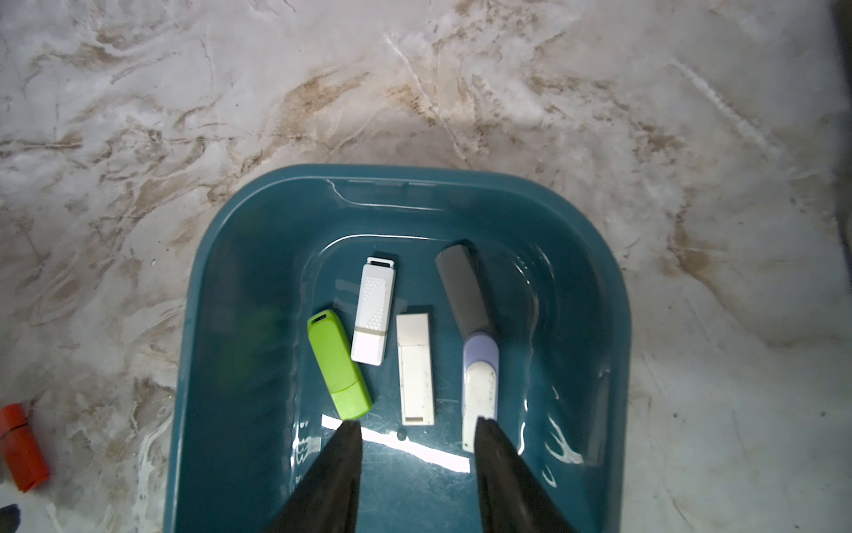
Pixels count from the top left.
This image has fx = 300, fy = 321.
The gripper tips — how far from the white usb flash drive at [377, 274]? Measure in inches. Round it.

3

